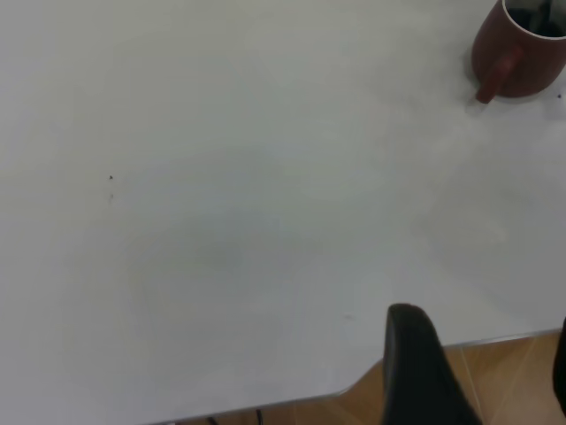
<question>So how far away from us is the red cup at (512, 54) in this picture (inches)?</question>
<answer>19.8in.</answer>
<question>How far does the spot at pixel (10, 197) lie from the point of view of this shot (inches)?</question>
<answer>20.5in.</answer>
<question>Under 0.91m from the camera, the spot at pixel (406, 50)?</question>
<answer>Yes.</answer>
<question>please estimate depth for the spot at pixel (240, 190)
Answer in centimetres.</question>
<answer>52.7cm.</answer>
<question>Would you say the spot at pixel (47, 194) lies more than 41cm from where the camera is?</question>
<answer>Yes.</answer>
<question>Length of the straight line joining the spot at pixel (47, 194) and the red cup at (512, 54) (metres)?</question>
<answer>0.455m.</answer>
